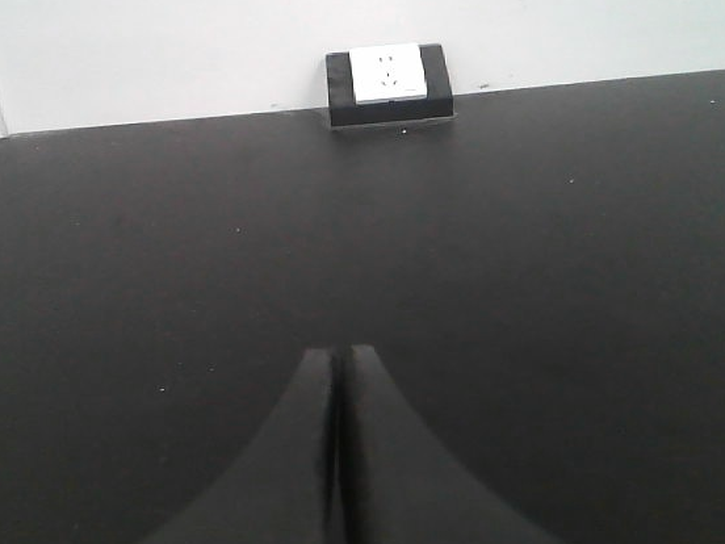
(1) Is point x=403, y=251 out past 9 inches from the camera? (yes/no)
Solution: Yes
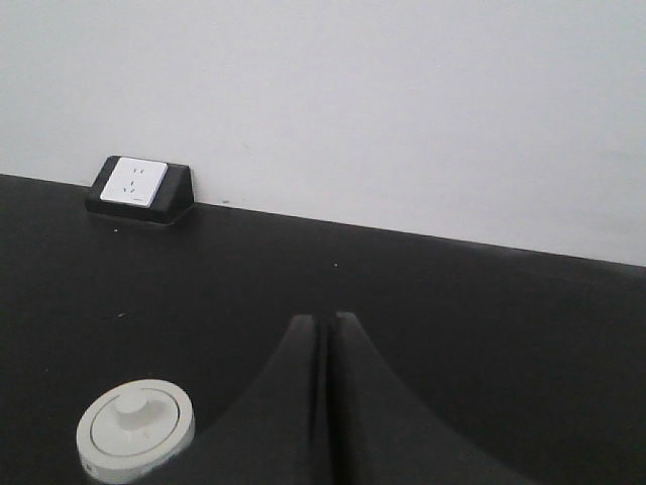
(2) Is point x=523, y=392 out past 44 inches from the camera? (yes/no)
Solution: No
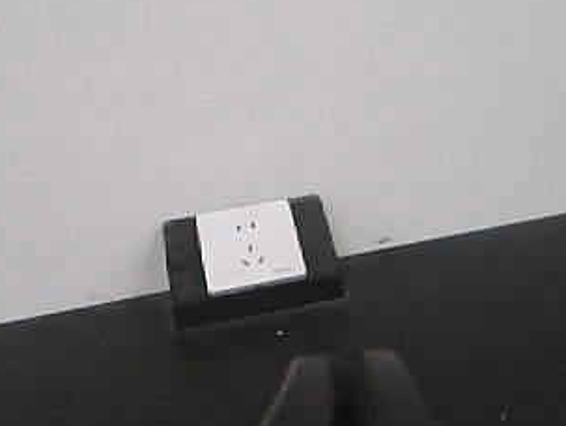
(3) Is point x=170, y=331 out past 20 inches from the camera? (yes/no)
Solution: Yes
